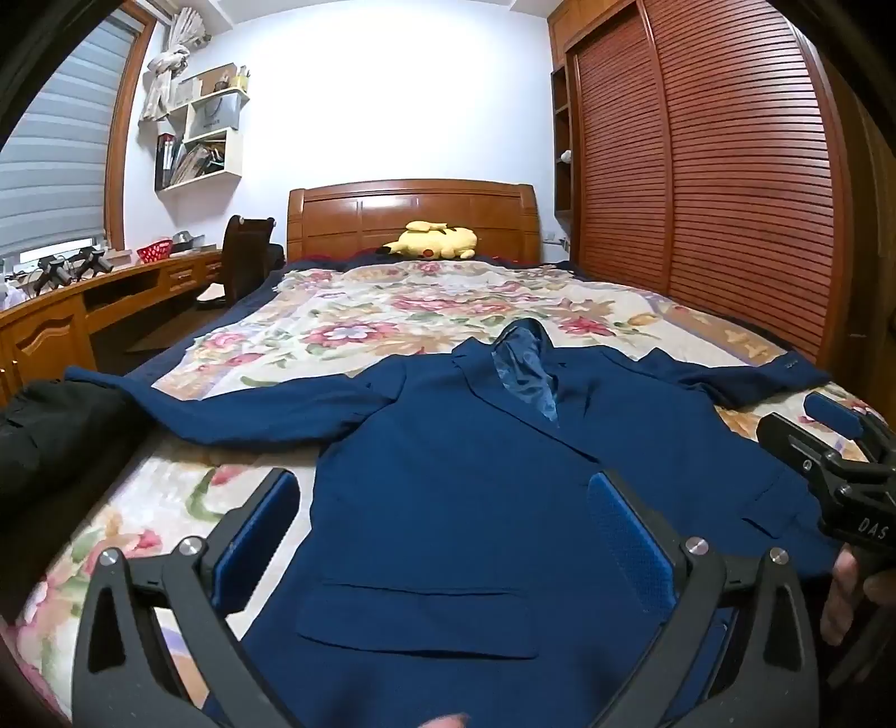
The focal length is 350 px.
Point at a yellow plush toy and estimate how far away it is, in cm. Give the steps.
Location: (434, 242)
Edge pixels: (397, 238), (477, 243)
Size in pixels = √((477 - 397)² + (243 - 238)²) = 80 px
Physical size ≈ 39.7 cm
Depth = focal length × physical size / size in pixels = 350 × 39.7 / 80 = 173.7 cm
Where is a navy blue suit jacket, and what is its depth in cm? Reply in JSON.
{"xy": [476, 476], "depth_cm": 27.5}
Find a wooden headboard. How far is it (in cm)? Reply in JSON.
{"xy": [412, 216], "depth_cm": 175.9}
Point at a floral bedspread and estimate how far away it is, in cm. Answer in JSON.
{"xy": [359, 320], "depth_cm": 82.2}
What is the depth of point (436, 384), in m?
0.43
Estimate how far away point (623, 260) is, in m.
1.28
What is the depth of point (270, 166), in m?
1.58
